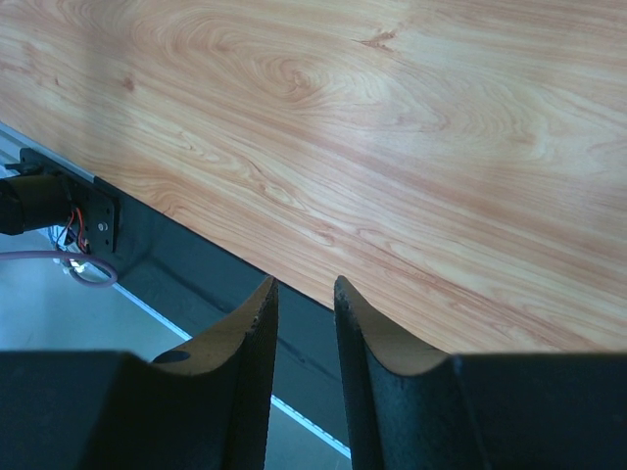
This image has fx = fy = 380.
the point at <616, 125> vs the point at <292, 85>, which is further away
The point at <292, 85>.

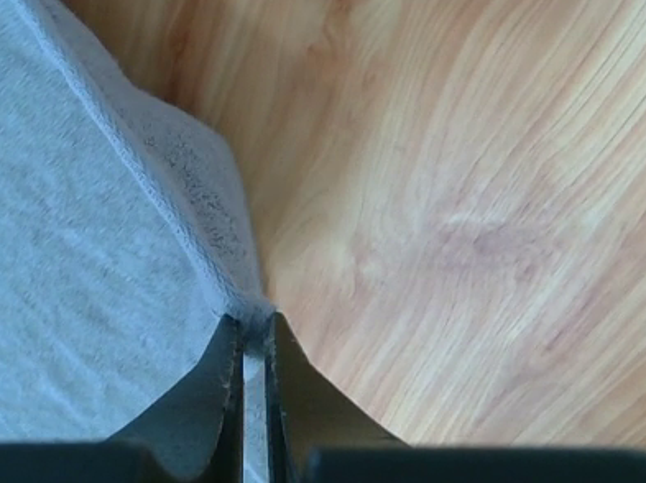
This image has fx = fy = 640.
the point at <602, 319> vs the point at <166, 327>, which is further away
The point at <166, 327>.

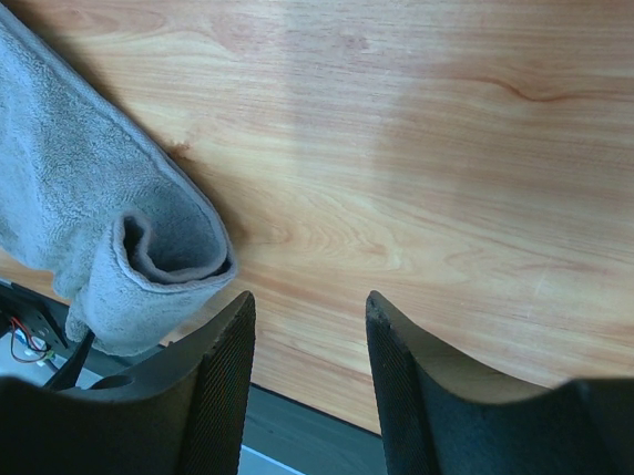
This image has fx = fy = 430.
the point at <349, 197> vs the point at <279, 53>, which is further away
The point at <349, 197>.

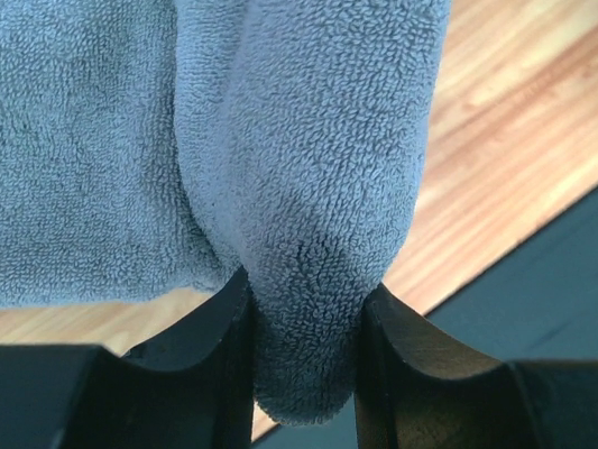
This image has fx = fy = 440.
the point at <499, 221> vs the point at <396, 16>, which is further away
The point at <499, 221>.

